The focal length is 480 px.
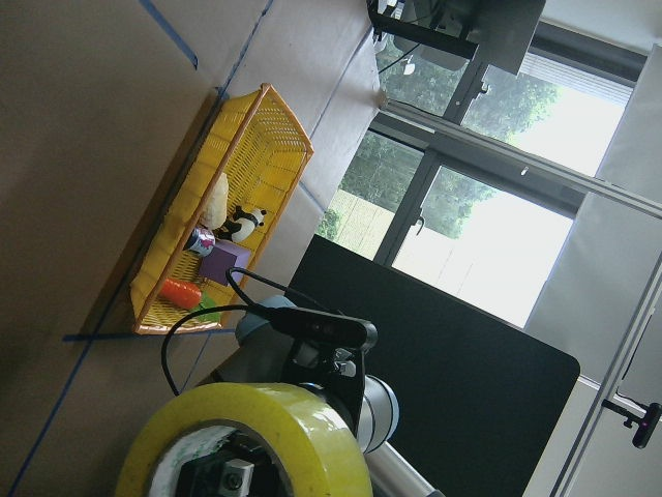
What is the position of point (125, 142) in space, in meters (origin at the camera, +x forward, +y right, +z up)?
(0.570, -0.244, 0.129)

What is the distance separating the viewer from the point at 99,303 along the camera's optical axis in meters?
0.66

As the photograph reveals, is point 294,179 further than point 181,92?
Yes

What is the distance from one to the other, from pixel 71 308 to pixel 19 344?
0.07m

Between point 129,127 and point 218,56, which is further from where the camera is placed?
point 218,56

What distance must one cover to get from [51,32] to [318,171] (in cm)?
86.3

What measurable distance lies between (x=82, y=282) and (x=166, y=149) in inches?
7.94

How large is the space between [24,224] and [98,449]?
0.52 m

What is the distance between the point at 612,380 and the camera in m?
1.30

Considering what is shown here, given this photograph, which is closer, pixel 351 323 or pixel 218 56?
pixel 351 323

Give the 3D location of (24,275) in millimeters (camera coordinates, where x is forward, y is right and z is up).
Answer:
(517, -331, -26)

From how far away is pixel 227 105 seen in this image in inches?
28.19

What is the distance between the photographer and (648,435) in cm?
121.7

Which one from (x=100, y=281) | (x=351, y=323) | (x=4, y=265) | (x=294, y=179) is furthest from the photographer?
(x=294, y=179)

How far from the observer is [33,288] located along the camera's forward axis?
21.16 inches

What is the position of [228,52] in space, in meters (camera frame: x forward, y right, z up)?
(0.675, -0.145, 0.279)

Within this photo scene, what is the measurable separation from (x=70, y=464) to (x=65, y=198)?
1.613 feet

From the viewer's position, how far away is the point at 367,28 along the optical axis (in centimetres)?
113.5

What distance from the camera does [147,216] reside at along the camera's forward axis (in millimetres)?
672

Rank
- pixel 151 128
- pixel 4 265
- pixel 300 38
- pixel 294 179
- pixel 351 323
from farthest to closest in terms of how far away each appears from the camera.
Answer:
pixel 294 179, pixel 300 38, pixel 151 128, pixel 4 265, pixel 351 323

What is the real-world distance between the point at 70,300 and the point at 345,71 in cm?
80.1

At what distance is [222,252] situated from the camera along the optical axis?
83.5cm

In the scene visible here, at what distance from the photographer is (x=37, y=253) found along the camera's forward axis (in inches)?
20.46
